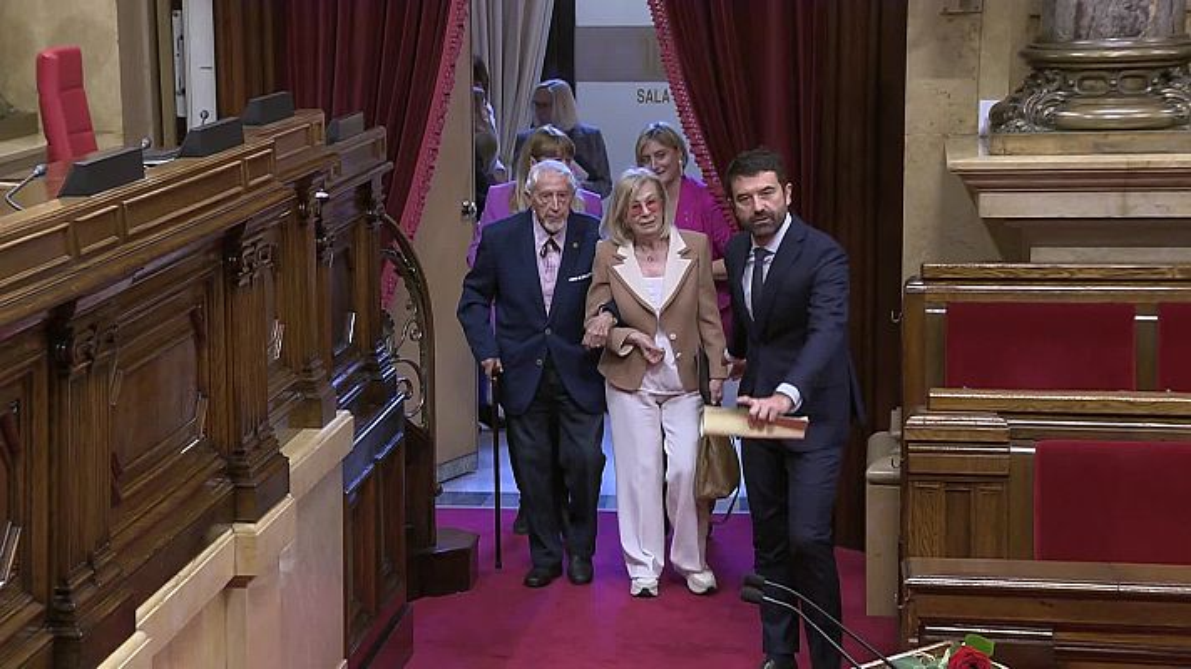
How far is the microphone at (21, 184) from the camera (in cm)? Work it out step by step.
Opposite edges: (0, 185), (47, 165)
Real span parallel to the image plane: about 9.3 cm
Apparent span = sqrt((47 - 0)^2 + (185 - 165)^2) = 51 px
Focal length: about 2010 px
Depth = focal length * real span / apparent span = 2010 * 9.3 / 51 = 366.5 cm
